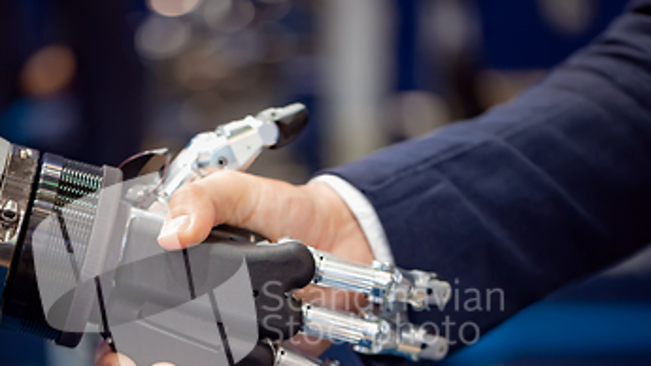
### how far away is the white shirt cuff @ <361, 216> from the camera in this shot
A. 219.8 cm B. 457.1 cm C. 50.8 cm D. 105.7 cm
C. 50.8 cm

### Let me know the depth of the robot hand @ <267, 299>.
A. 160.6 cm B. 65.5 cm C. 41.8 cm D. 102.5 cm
C. 41.8 cm

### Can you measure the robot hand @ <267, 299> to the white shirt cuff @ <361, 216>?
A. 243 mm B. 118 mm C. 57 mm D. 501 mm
B. 118 mm

